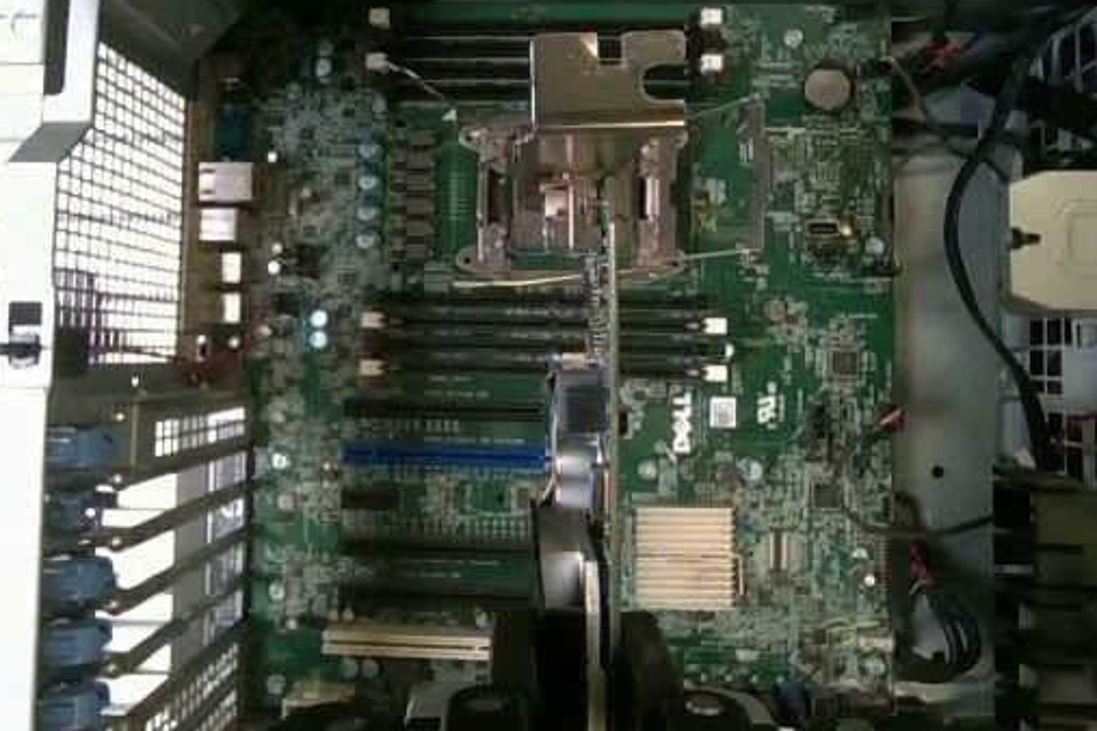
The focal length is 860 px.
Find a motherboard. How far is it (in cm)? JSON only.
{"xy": [435, 226], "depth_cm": 38.7}
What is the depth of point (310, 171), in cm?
39.2
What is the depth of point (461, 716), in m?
0.100
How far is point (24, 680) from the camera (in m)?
0.234
